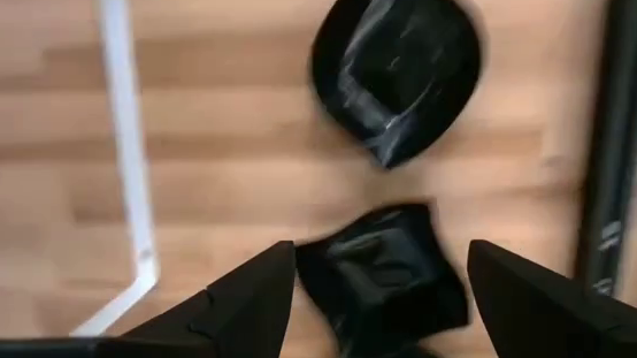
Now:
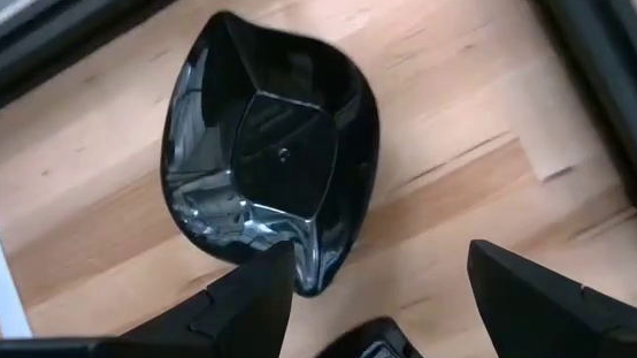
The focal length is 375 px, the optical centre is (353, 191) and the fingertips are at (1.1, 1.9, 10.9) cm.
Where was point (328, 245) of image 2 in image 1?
[400, 144]
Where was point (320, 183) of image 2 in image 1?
[413, 95]
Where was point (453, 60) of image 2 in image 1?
[538, 57]
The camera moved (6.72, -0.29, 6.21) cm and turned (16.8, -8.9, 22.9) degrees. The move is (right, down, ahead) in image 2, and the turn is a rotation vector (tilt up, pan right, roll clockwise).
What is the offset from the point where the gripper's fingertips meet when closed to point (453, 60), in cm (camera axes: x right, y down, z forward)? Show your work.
In image 1: (538, 57)
Lens distortion: small
With the camera's turn undone = (538, 57) rotated by (-16.8, 8.9, -22.9) degrees = (548, 93)
Disparity in x = 548 - 453 = 95 px
Pixels from centre = 548 - 353 = 195 px
Depth = (focal length * move right - pixels from centre * move ahead) / disparity = (375 * 6.72 - 195 * 6.21) / 95 = (2520 - 1210.95) / 95 = 1309.05 / 95 = 13.8 cm
Right of the camera = (x - centre x) * depth / focal length = (453 - 353) * 13.8 / 375 = 3.7 cm
Down from the camera = (y - centre y) * depth / focal length = (60 - 191) * 13.8 / 375 = -4.8 cm
From the fingertips = (right, down, depth) - fingertips = (3.7, -4.8, 13.8) - (1.1, 1.9, 10.9) = (2.6, -6.7, 2.9) cm
Would the fingertips close on that exact spot? no
